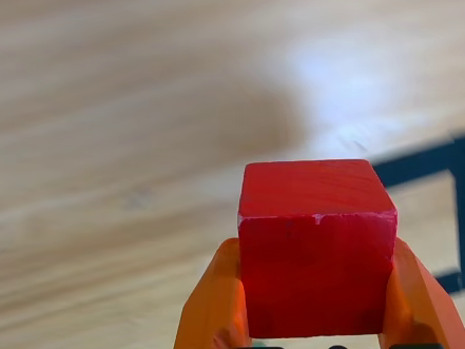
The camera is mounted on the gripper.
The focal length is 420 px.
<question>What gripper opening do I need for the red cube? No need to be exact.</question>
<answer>0.04 m.</answer>
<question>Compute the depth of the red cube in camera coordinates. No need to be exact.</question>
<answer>0.11 m.</answer>
